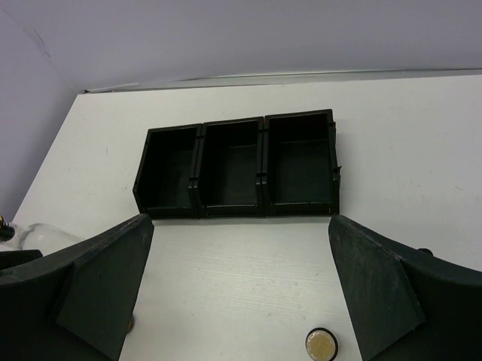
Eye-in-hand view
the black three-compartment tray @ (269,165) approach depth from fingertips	27.3 cm.
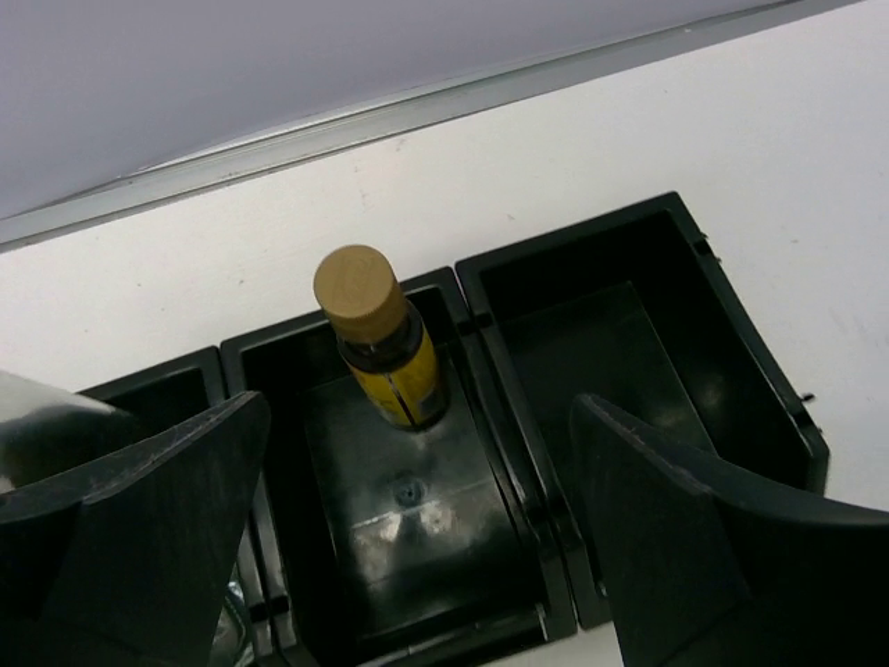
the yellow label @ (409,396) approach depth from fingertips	6.2 cm.
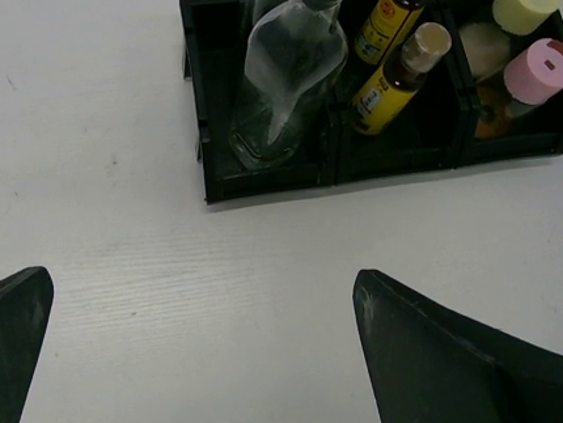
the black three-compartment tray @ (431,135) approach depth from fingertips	30.0 cm.
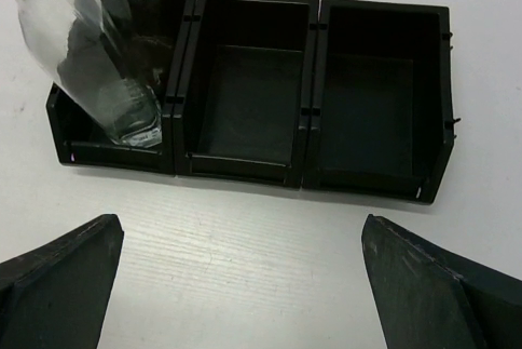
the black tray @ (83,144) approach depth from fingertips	20.4 cm.
